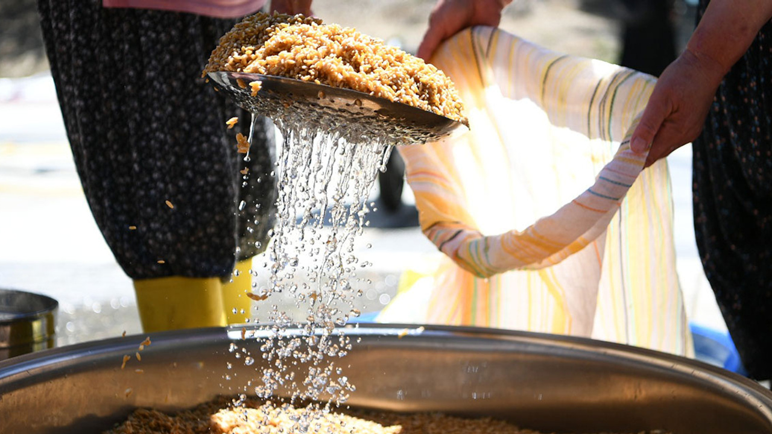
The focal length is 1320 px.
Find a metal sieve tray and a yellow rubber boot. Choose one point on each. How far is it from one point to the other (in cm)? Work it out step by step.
Metal sieve tray: pixel (333, 106), depth ≈ 169.3 cm
Yellow rubber boot: pixel (179, 302), depth ≈ 216.6 cm
Difference across the image ≈ 39.2 cm
Depth difference = 216.6 - 169.3 = 47.3 cm
Distance = √(difference across the image² + depth difference²) = √(39.2² + 47.3²) = 61.4 cm
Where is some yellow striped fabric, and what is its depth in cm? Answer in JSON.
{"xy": [545, 203], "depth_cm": 221.1}
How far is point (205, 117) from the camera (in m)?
2.125
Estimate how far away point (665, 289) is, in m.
2.113
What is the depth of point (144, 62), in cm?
211.4
